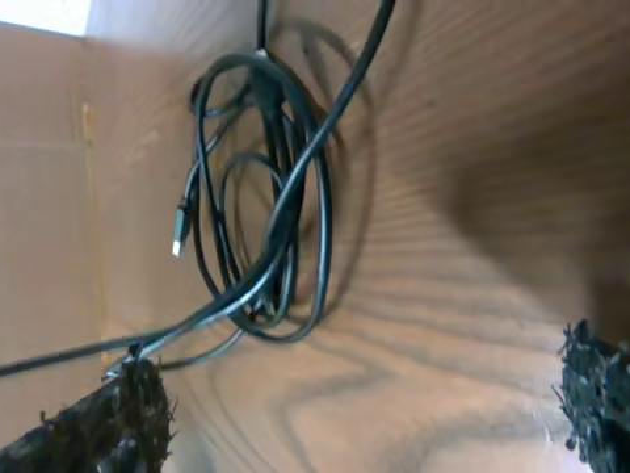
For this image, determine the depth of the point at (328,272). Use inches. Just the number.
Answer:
7.2
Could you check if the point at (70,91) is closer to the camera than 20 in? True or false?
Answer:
false
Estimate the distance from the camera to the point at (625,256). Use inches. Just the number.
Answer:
3.5
